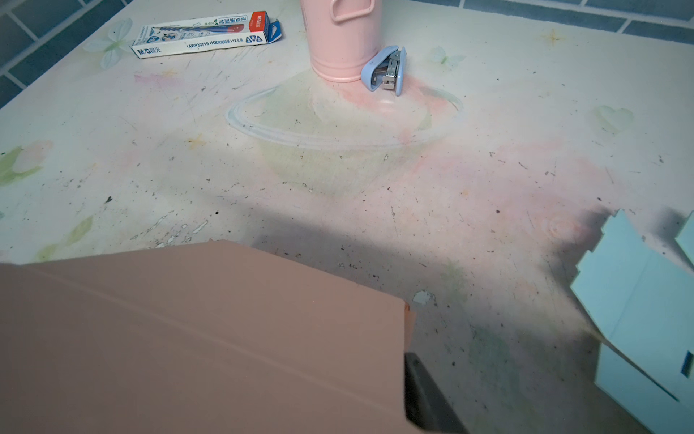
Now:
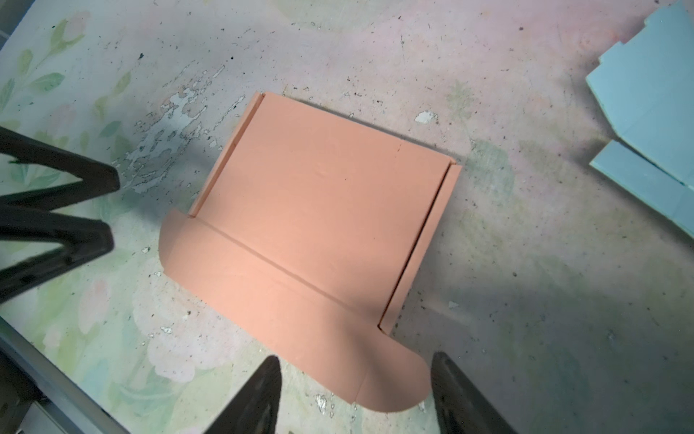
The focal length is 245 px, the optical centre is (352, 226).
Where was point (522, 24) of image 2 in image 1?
[498, 207]
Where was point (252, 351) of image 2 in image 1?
out of view
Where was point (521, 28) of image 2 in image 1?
[497, 211]
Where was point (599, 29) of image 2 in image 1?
[559, 219]
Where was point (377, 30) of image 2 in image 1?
[368, 199]
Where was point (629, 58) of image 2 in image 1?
[597, 265]
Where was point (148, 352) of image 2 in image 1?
out of view
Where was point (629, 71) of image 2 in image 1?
[600, 277]
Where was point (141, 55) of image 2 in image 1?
[109, 199]
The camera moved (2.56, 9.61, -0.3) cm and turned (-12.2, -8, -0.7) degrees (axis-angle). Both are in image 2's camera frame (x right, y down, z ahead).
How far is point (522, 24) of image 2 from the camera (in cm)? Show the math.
Same point in image 1: (498, 207)
Lens distortion: small, but non-square pixels can throw off triangulation
Depth by eye ≈ 20.3 cm
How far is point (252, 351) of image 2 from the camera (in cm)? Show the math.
Same point in image 1: out of view, so can't triangulate
Depth by eye ≈ 18.4 cm
